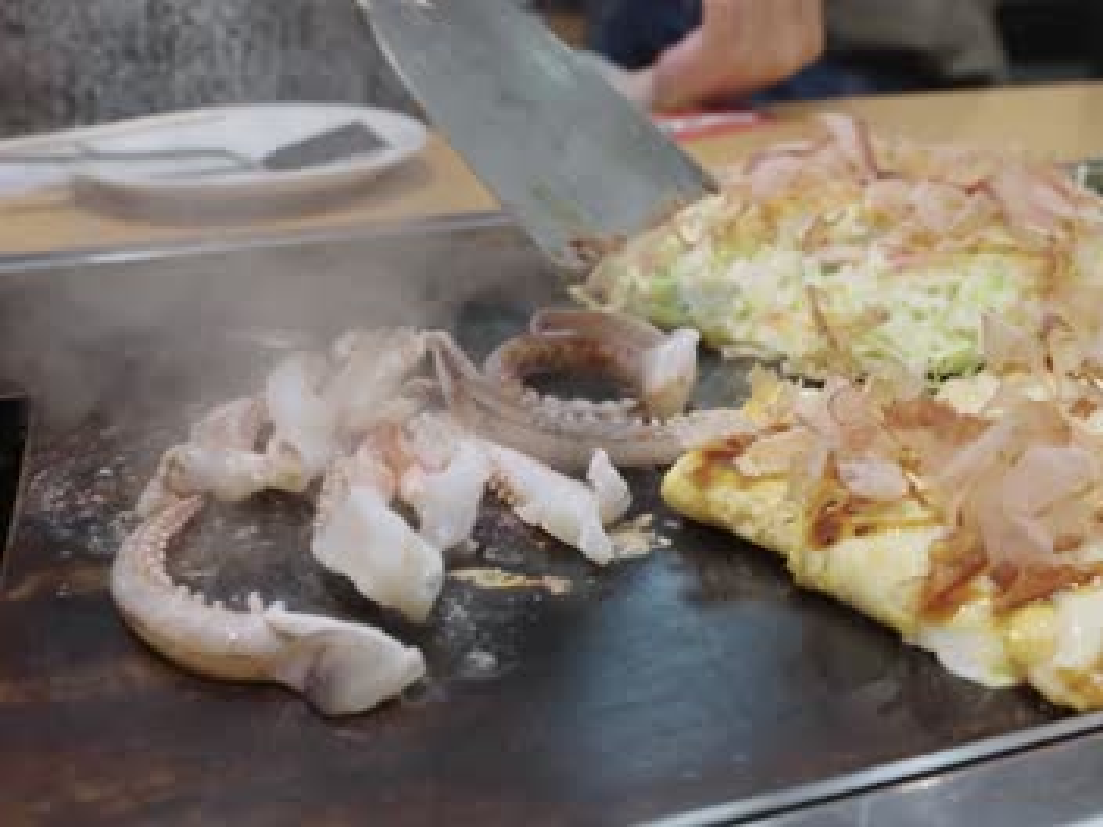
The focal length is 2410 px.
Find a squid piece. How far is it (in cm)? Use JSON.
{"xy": [252, 631], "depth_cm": 62.1}
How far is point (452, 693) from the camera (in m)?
0.623
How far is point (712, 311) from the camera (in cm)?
86.4
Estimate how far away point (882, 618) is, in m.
0.653
